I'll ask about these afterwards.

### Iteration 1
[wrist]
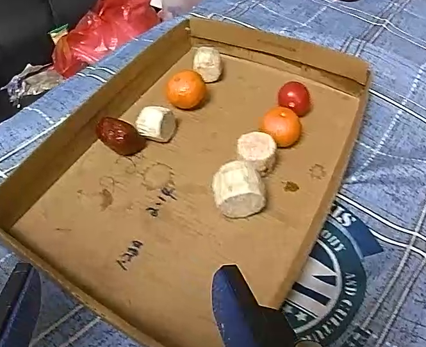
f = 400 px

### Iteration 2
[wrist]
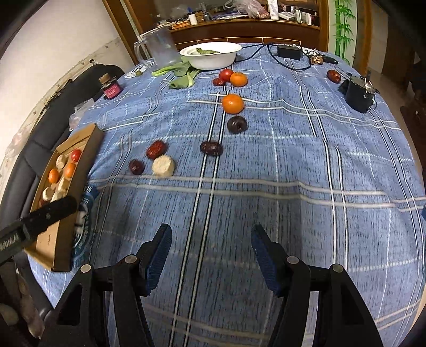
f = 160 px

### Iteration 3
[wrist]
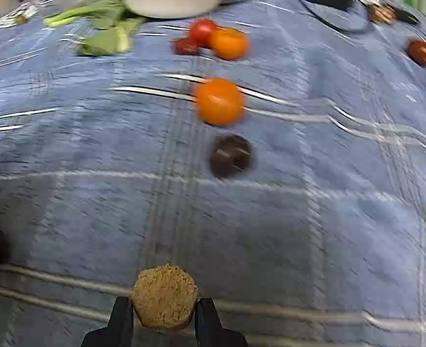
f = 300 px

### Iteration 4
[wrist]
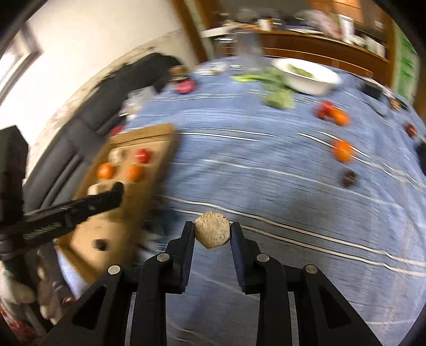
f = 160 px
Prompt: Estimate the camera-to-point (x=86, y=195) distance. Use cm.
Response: 29.2

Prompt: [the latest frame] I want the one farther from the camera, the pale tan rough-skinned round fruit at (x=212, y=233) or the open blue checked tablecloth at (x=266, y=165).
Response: open blue checked tablecloth

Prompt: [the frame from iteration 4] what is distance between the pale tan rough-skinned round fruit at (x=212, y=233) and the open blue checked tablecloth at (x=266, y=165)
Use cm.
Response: 14.5

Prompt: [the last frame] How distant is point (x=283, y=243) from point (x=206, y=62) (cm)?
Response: 71.5

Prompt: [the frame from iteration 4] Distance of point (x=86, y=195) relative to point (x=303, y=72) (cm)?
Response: 57.2

